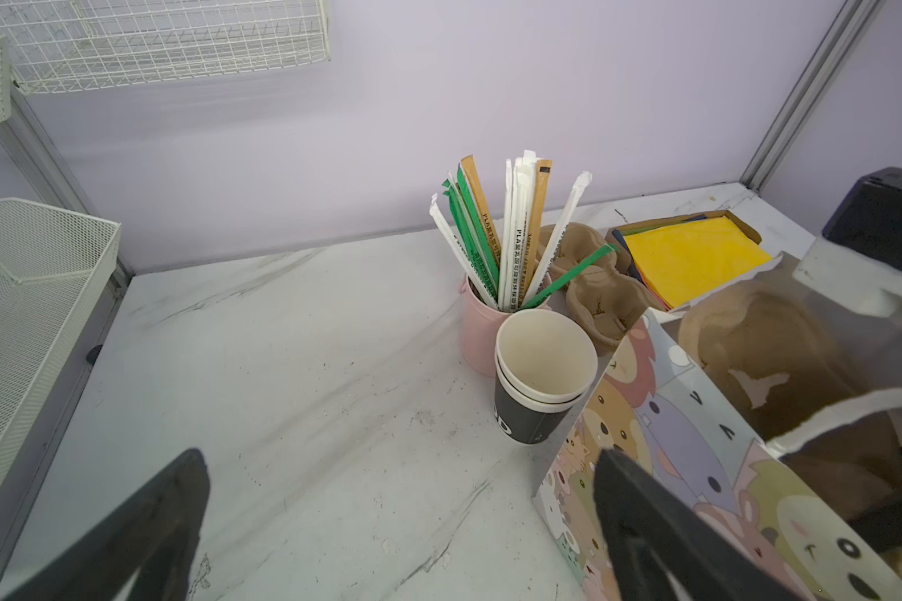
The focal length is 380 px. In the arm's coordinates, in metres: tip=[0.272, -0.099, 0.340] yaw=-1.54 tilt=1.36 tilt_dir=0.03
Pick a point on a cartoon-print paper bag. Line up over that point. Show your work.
Cartoon-print paper bag: at (657, 412)
Spot straight below the gripper: below the image
Gap right in the image ≈ 0.125 m
Gap up in the image ≈ 0.062 m
Image right, in the arm's axes = (cos(yaw), sin(yaw)) = (cos(-1.54), sin(-1.54)) = (0.031, -1.000)
Image up, in the arm's axes = (-sin(yaw), cos(yaw)) = (1.000, 0.031)
Move = gap right · image right + gap up · image up = 0.125 · (0.031, -1.000) + 0.062 · (1.000, 0.031) = (0.066, -0.123) m
New position = tip + move = (0.272, -0.099) + (0.066, -0.123) = (0.338, -0.222) m
Length of the move = √(0.066² + (-0.123)²) = 0.140 m
Lined up before moving (within 0.02 m)? 0.140 ≥ 0.02, so no
